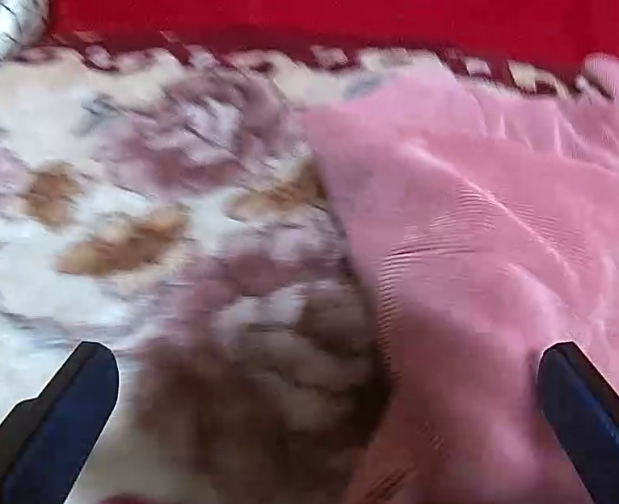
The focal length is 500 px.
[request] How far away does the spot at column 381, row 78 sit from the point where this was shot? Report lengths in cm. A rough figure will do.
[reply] 32cm
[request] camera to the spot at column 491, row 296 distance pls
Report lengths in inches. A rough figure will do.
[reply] 5in
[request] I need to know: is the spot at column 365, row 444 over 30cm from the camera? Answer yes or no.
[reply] no
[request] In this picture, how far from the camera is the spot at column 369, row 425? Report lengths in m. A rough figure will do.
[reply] 0.16m
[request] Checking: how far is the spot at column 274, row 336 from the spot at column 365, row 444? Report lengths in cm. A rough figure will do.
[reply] 6cm
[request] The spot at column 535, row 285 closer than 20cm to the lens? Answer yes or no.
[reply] yes
